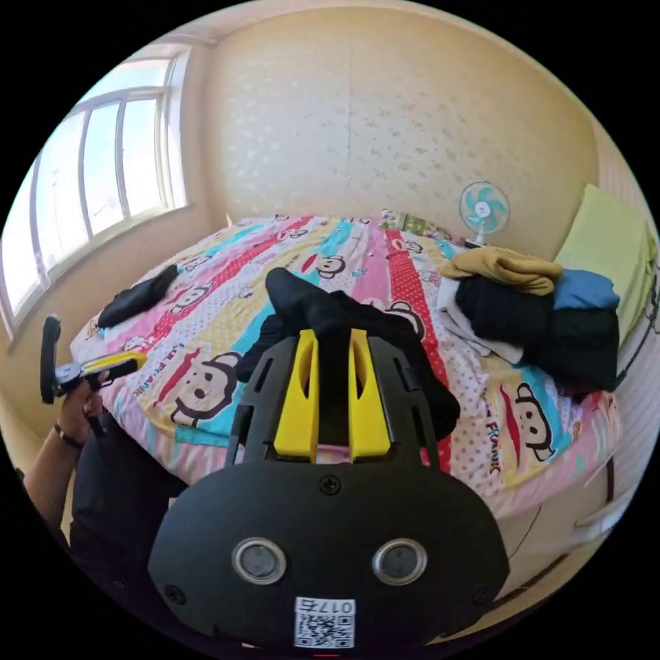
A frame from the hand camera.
How far do you reckon pixel 315,190 is from pixel 386,233?
(1) 2.4 feet
(2) 5.0 feet
1
Checking: how far is pixel 342,192 from my camera right now?
(1) 6.9 feet
(2) 11.5 feet
(3) 4.1 feet
3
Which is the more faraway one, pixel 339,234 or pixel 361,205?
(1) pixel 339,234
(2) pixel 361,205
2
Pixel 386,233 — depth?
(1) 3.6 feet
(2) 7.2 feet
(3) 1.8 feet
1
